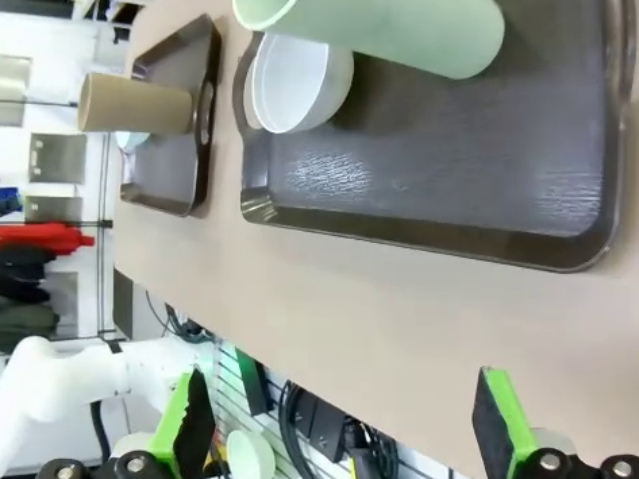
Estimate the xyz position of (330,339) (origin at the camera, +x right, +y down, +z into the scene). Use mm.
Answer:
(10, 92, 445)

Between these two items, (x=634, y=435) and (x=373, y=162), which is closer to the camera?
(x=634, y=435)

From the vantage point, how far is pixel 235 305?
58.9 centimetres

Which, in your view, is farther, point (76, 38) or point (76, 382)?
point (76, 38)

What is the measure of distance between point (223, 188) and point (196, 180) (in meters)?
0.05

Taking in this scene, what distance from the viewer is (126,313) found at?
3.99m

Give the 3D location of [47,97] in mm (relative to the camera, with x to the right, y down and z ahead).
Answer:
(-2278, -1195, 3557)

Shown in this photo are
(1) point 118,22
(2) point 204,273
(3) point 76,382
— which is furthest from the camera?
(1) point 118,22

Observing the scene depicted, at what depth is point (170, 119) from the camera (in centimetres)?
67.1

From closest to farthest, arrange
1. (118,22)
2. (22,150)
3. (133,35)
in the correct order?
(133,35), (118,22), (22,150)

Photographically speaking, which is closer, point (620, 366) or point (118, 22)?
point (620, 366)

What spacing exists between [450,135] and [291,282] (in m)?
0.23

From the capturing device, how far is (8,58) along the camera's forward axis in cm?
329.6

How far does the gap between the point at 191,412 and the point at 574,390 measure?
0.23m

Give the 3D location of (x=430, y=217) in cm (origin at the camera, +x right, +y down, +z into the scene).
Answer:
(8.0, -1.6, 34.7)

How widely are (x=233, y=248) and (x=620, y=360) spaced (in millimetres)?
456

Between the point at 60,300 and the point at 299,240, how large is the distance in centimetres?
399.4

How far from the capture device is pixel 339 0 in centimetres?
21.0

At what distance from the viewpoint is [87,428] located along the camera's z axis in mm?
4069

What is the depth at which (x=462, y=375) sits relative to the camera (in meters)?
0.33

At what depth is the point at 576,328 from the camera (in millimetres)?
260

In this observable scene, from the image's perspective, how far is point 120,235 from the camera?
1.02 metres

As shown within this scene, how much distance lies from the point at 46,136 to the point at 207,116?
370.7 centimetres
